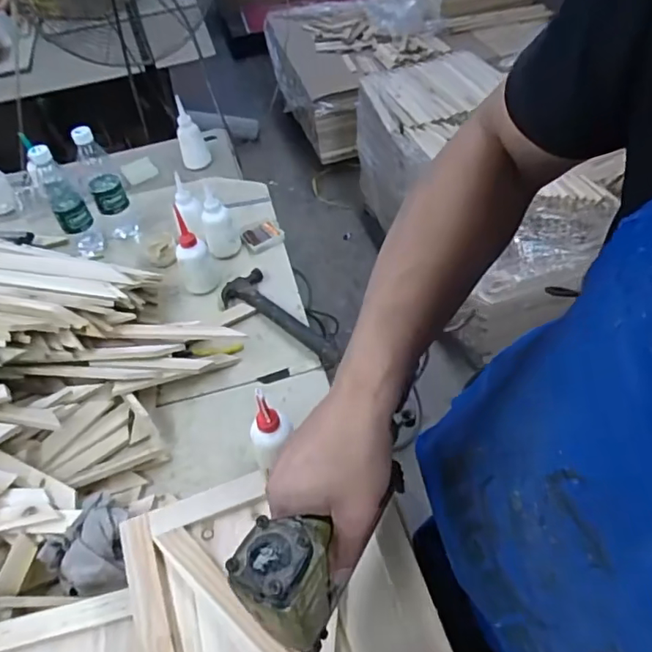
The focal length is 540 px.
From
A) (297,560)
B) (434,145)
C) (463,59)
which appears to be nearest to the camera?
(297,560)

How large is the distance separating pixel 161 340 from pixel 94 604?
0.399 m

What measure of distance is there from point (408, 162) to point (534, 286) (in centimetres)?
49.2

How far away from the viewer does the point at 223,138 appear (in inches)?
52.42

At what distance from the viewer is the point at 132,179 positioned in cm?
125.7

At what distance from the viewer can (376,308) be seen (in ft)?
1.245

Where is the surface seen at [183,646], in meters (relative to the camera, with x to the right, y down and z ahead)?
(-0.119, 0.267, 0.449)

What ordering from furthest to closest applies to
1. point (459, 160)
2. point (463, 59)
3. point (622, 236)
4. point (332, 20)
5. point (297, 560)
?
point (332, 20) > point (463, 59) > point (459, 160) > point (297, 560) > point (622, 236)

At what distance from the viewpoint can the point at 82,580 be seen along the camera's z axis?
618 millimetres

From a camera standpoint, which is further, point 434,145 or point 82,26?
point 82,26

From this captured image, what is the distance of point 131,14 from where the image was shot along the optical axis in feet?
5.198

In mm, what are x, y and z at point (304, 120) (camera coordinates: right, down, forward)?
(-91, -863, 2264)

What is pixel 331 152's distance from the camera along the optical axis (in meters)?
2.230

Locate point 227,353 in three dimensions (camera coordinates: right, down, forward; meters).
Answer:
(-0.160, 0.045, 0.877)

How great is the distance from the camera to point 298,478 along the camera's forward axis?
36.3 cm

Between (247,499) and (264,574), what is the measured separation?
21.4cm

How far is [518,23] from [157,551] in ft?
8.007

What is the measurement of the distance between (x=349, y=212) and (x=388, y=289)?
1.863 m

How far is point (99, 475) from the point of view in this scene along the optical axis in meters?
0.724

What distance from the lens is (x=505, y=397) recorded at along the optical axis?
1.305 feet

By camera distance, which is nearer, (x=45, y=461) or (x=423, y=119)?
(x=45, y=461)

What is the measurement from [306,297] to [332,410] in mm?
1463

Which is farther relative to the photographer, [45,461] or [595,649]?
[45,461]
